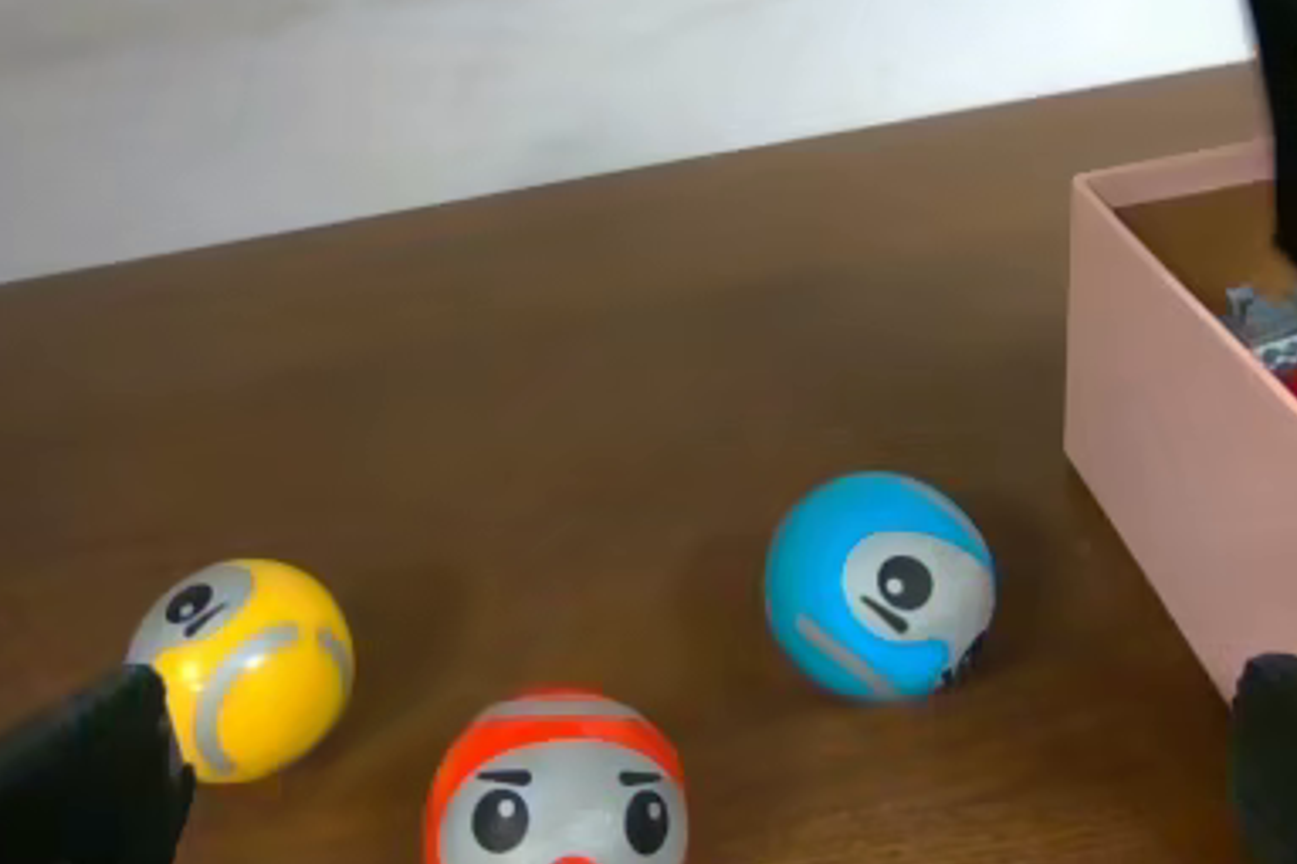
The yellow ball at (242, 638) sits 28 centimeters from the camera.
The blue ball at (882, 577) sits 26 centimeters from the camera.
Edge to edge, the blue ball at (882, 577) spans 5 centimeters.
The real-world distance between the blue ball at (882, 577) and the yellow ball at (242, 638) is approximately 16 centimeters.
